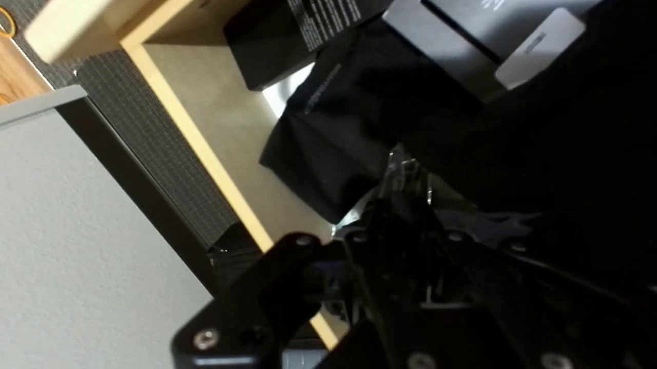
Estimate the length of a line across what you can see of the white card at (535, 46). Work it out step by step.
True size ≈ 1.6 cm
Edge pixels: (527, 38), (551, 62)
Size in the image = √((551 - 527)² + (62 - 38)²) = 34 px
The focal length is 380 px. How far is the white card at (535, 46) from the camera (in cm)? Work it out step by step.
Distance = focal length × true size / size in the image = 380 × 1.6 / 34 = 17.9 cm
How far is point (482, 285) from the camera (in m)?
0.097
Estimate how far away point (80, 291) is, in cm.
92.6
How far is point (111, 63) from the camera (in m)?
1.032
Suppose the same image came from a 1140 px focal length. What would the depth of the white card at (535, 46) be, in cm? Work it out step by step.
Distance = focal length × true size / size in the image = 1140 × 1.6 / 34 = 53.6 cm
